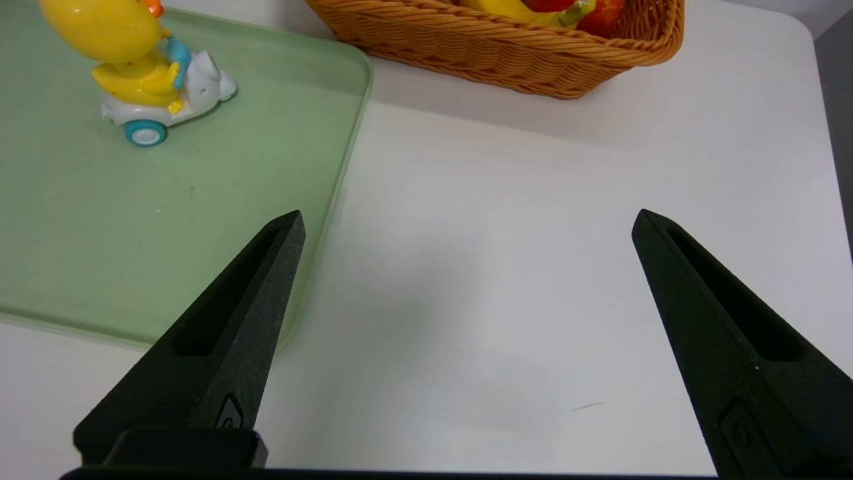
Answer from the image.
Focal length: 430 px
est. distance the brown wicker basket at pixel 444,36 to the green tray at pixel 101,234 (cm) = 28
